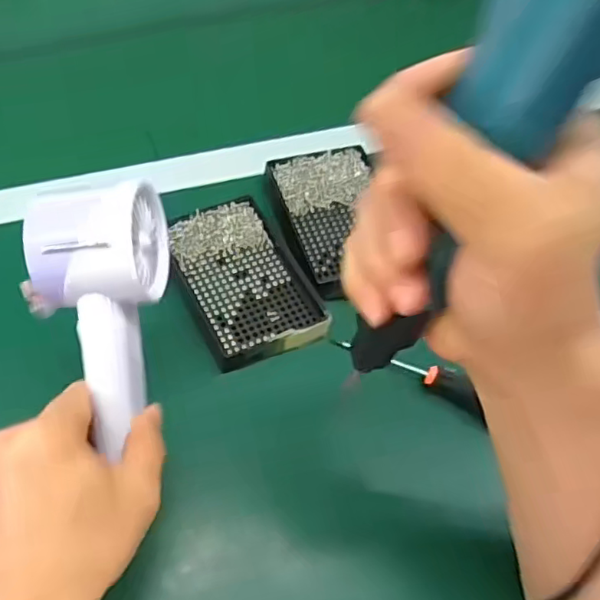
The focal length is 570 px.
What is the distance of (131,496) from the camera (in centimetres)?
25.0

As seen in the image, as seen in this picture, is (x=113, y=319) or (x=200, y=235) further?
(x=200, y=235)

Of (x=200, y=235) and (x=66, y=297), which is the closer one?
(x=66, y=297)

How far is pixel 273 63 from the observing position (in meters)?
0.57

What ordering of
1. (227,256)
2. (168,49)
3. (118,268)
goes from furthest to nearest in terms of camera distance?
(168,49), (227,256), (118,268)

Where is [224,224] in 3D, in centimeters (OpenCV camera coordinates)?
(-6.9, -5.7, 48.0)

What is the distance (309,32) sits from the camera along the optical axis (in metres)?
0.56

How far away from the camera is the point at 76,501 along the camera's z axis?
0.23 meters

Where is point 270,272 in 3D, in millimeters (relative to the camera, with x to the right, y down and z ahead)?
(-30, -17, 466)

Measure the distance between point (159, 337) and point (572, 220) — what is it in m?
0.33

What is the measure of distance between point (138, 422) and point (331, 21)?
0.41 metres

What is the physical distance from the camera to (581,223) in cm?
21.4

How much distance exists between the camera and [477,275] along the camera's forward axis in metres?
0.22

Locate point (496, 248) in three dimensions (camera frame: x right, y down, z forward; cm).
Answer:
(6.0, -1.3, 21.0)

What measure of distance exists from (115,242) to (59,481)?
0.12 meters

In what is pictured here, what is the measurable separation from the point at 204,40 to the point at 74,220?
35.2 centimetres

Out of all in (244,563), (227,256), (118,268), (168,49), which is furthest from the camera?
(168,49)

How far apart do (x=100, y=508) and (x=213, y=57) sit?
0.46 meters

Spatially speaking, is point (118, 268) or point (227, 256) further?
point (227, 256)

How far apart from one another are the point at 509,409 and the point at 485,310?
2.92 inches

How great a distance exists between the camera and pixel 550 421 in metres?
0.27

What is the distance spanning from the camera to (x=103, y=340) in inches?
11.49

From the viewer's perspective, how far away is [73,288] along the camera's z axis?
11.17 inches
